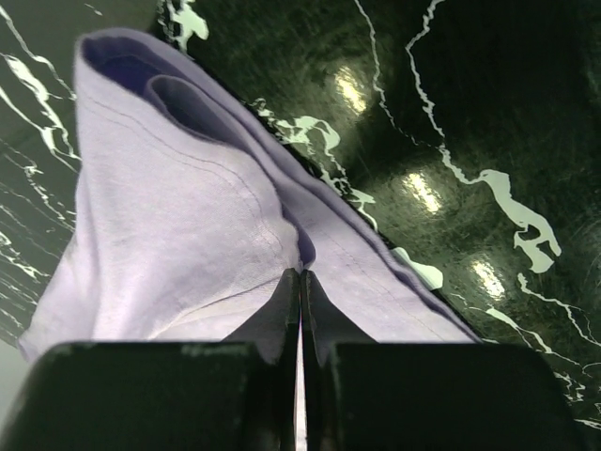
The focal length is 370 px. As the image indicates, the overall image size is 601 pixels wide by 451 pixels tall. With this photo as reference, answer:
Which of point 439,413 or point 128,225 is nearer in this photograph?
point 439,413

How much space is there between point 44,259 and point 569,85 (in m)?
0.376

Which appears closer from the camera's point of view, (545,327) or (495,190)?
(495,190)

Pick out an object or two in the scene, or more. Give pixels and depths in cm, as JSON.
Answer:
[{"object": "pinched cloth", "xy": [188, 215], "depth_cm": 16.2}]

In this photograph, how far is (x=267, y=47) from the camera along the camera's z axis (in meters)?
0.117

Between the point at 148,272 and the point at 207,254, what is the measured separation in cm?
4.5

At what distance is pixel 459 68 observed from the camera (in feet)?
0.333

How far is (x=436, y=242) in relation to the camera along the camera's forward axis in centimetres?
14.9

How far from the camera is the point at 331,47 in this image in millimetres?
110

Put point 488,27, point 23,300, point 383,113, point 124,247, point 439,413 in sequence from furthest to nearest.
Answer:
1. point 23,300
2. point 124,247
3. point 383,113
4. point 488,27
5. point 439,413

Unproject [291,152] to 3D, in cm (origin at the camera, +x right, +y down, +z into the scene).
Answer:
(-0.5, -3.0, 14.3)

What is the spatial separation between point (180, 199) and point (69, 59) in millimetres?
72

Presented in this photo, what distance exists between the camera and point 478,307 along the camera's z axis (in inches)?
6.57

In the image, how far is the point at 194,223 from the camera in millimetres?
164

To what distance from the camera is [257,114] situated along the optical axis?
0.445 feet

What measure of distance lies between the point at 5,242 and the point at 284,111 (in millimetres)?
327

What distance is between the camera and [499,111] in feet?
0.347

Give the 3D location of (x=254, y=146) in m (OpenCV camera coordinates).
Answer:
(-0.019, -0.032, 0.141)
